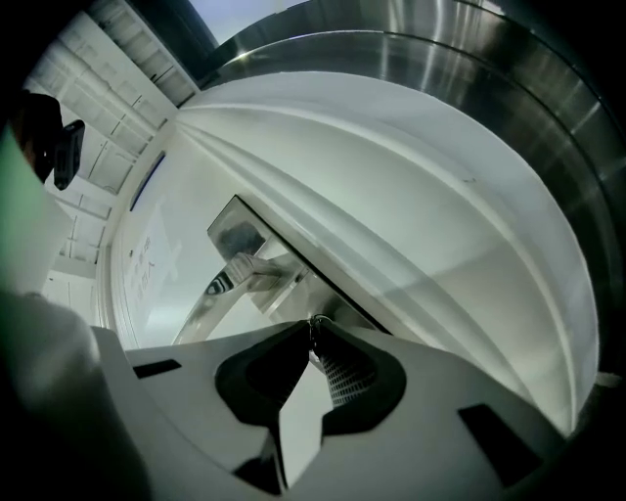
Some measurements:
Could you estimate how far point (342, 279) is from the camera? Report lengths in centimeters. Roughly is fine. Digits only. 13
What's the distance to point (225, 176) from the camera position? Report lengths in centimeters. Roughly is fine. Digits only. 21
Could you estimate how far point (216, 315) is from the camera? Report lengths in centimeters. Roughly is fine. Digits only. 9
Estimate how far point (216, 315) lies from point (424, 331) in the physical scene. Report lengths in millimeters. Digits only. 155
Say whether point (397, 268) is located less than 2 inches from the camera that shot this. Nope
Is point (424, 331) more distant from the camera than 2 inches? Yep
